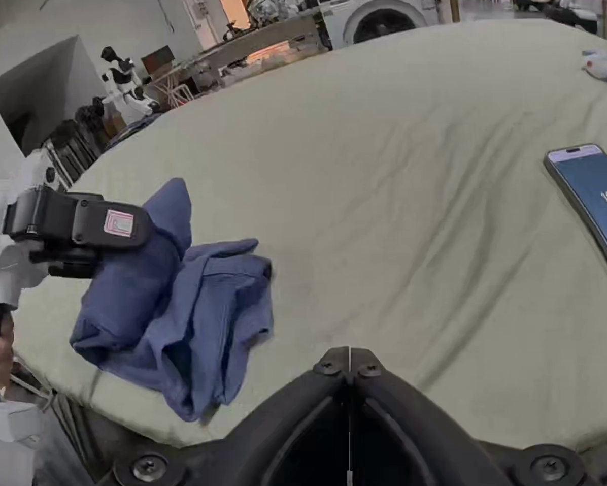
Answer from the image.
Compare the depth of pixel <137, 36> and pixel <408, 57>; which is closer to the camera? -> pixel <408, 57>
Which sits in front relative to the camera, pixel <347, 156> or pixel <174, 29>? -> pixel <347, 156>
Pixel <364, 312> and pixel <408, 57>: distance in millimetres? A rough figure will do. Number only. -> 642
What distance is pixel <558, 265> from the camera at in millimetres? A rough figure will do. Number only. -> 151
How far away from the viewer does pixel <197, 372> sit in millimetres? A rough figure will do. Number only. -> 190
